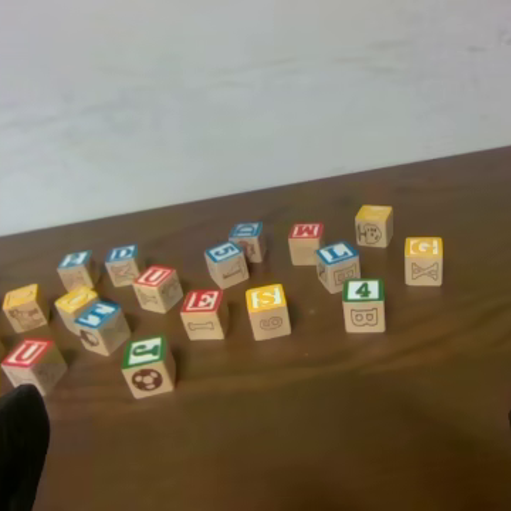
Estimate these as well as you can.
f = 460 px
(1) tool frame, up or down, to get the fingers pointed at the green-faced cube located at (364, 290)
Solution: Down
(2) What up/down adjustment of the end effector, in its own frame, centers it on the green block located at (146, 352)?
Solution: Down by 131 mm
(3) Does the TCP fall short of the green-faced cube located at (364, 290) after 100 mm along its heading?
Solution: Yes
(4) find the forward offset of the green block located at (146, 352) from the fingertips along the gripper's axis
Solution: 199 mm
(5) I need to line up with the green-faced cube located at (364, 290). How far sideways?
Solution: Right by 70 mm
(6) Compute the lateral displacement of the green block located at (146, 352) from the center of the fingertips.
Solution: Left by 89 mm
